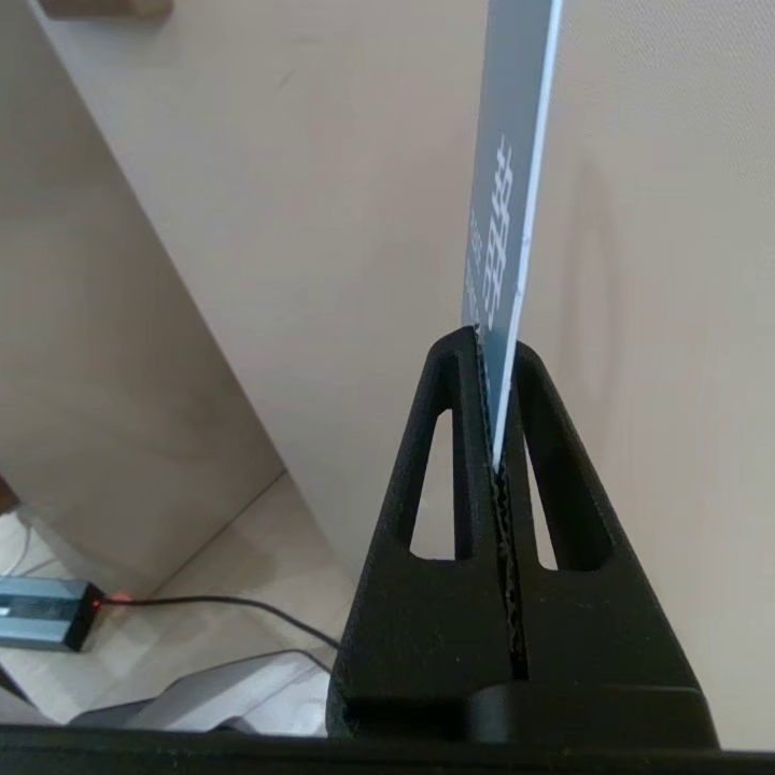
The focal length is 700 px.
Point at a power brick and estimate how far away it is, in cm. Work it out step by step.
Location: (28, 611)
Edges: (26, 648), (31, 578)
Size in pixels = √((31 − 26)² + (648 − 578)²) = 70 px
True size ≈ 10.2 cm
Depth = focal length × true size ÷ size in pixels = 700 × 10.2 ÷ 70 = 102.0 cm
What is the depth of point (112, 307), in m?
0.876
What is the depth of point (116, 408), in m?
0.925
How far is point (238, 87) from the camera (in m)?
0.374
